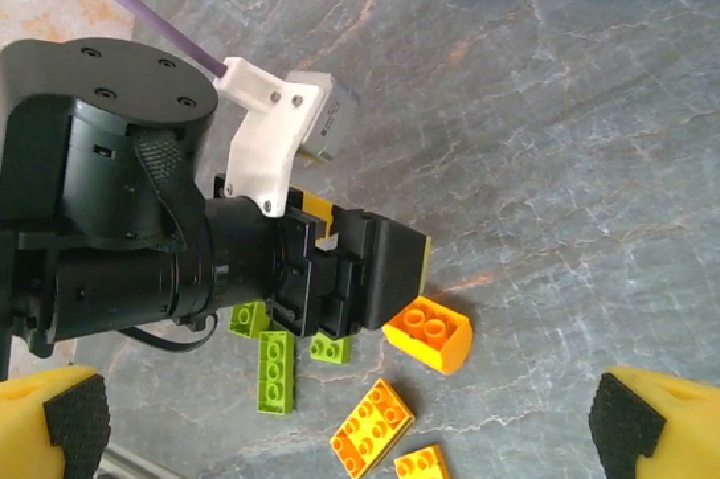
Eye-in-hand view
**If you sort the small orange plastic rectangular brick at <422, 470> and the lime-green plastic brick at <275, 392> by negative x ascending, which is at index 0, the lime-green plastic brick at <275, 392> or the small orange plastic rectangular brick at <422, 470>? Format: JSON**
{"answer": "the small orange plastic rectangular brick"}

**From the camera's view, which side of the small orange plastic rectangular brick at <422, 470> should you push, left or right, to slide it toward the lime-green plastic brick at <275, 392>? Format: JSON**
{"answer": "right"}

